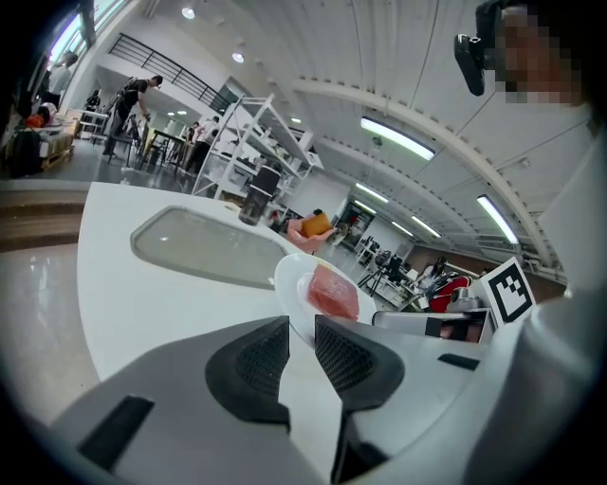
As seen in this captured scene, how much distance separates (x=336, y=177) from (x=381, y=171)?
172.6cm

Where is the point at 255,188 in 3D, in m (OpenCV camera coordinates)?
(-0.164, -0.197, 0.482)

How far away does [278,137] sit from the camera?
7.663 ft

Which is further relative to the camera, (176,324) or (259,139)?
(259,139)

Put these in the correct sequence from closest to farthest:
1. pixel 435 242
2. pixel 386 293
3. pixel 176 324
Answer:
pixel 176 324, pixel 386 293, pixel 435 242

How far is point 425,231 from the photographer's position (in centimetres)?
401.9

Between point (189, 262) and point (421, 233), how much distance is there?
576.6 cm

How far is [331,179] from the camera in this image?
460.7 centimetres

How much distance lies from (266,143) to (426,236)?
17.731 feet

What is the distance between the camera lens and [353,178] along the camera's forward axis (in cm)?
434.4

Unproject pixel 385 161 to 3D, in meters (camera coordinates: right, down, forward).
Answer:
(2.038, -2.010, 2.920)

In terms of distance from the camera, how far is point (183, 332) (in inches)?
4.51

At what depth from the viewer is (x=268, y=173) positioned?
47.1cm

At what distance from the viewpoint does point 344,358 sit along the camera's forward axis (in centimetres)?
6.9

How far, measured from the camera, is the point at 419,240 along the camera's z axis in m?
4.15

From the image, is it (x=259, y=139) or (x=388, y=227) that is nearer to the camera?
(x=259, y=139)

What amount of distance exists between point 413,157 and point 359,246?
308.6 centimetres
